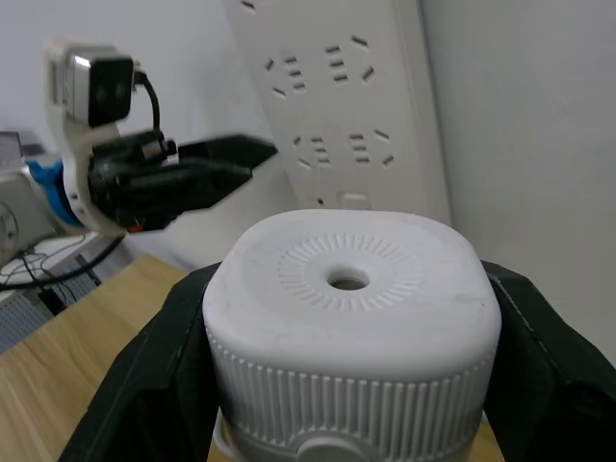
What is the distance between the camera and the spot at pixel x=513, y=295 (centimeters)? Approximately 7.2 centimeters.
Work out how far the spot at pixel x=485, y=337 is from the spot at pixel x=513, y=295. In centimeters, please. Around 1.5 centimeters.
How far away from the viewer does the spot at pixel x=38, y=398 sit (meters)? Approximately 0.445 meters.
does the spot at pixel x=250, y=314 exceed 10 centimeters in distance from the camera no
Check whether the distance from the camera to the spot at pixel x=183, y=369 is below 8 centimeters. yes
